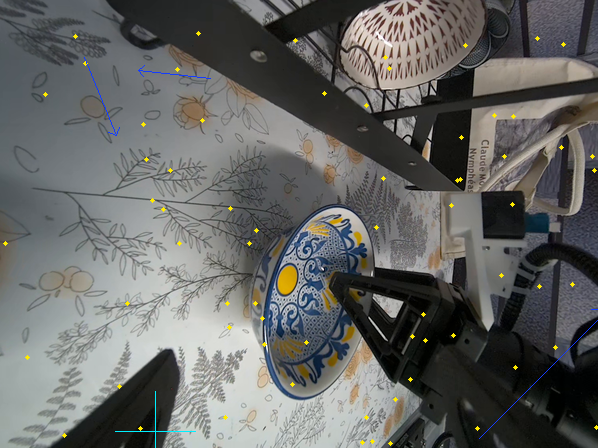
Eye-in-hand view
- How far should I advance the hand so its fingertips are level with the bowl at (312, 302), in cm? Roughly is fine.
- 11 cm
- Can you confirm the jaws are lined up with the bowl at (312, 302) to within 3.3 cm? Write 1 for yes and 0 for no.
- 0
